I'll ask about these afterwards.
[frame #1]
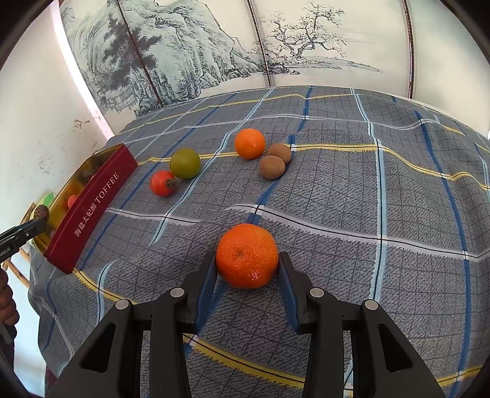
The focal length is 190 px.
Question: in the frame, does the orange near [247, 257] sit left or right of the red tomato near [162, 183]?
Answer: right

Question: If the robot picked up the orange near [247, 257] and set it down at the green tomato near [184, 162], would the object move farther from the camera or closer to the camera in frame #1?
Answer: farther

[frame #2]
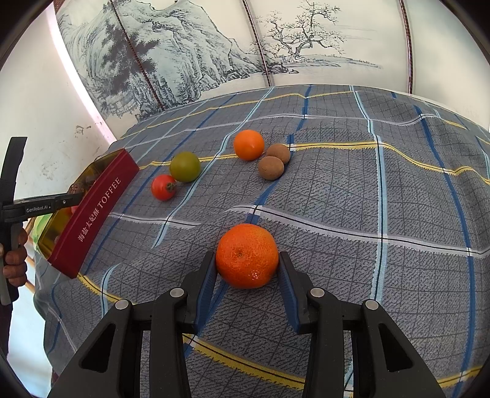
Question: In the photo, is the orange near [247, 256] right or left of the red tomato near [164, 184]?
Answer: right

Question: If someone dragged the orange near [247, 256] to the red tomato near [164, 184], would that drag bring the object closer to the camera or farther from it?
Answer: farther

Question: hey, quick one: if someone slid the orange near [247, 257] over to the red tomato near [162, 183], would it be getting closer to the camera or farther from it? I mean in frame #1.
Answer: farther

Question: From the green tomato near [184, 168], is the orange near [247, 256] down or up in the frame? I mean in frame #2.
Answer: down

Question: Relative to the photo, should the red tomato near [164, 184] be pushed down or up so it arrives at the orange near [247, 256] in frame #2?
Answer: down

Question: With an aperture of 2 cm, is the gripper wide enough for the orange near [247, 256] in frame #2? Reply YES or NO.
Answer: NO

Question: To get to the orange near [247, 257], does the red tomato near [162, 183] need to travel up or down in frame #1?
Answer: down

